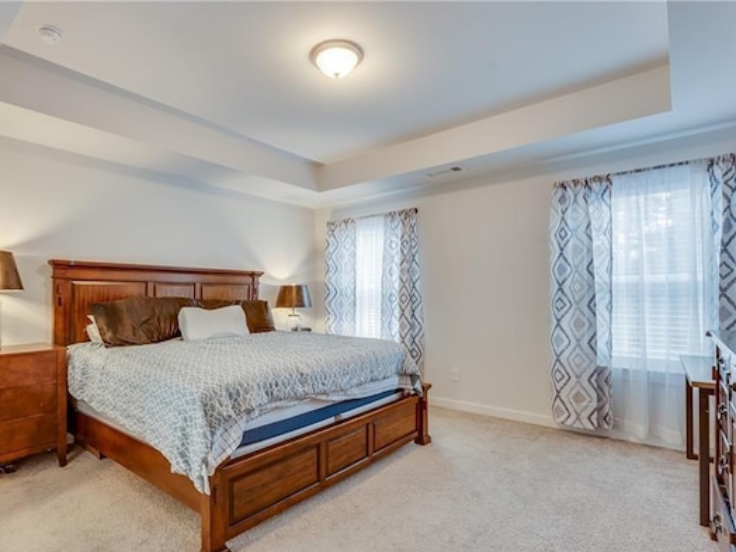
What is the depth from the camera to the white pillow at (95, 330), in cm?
329.0
